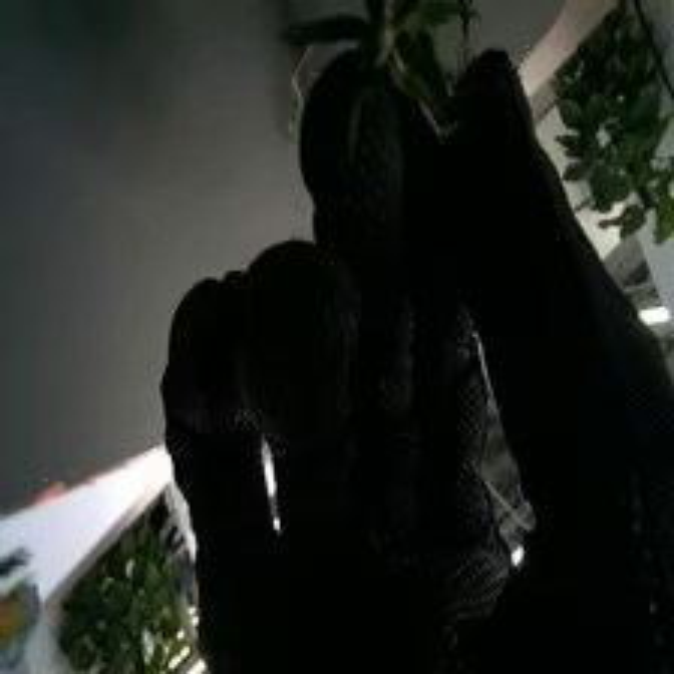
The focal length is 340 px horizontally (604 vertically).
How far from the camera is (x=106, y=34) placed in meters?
0.076

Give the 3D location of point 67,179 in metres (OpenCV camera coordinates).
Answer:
(-0.073, -0.023, 0.090)

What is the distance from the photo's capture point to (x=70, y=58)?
7.4cm

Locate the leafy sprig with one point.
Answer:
[404, 34]

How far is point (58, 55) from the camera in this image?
72 mm

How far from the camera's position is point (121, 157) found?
9.7cm

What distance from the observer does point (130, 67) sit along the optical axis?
83mm

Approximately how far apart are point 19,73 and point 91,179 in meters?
0.026

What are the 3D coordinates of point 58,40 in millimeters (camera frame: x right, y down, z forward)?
(-59, -35, 71)

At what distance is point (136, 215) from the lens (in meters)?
0.114

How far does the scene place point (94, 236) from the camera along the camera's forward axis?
0.107m

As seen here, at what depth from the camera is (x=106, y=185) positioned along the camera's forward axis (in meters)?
0.099
